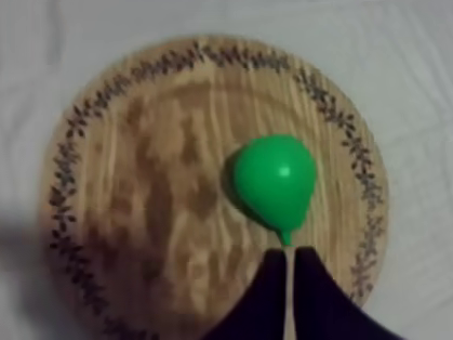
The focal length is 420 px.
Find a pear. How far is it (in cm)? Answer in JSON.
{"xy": [275, 180], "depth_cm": 32.6}
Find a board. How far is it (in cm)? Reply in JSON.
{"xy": [156, 171], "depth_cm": 35.7}
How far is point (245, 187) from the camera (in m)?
0.333
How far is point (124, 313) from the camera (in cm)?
31.1
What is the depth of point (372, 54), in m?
0.451
